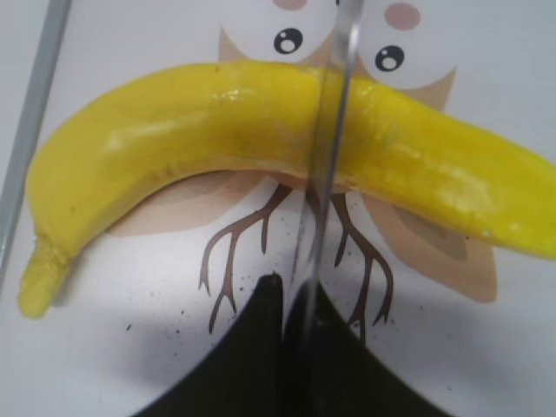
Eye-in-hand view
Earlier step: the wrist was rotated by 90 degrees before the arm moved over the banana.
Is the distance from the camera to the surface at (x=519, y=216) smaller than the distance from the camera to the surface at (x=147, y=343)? Yes
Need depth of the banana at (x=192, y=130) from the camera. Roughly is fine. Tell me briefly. About 117 millimetres from the camera.
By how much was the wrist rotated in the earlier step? The wrist was rotated by 90 degrees.
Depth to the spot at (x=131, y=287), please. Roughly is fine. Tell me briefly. 144 millimetres from the camera.
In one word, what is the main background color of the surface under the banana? White
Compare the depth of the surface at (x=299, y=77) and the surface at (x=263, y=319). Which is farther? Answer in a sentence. The surface at (x=299, y=77) is farther.
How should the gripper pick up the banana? Grip it gently around the middle so it stays balanced and isn't squashed.
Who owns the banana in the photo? Can't tell from the photo.
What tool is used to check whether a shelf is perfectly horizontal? A spirit level
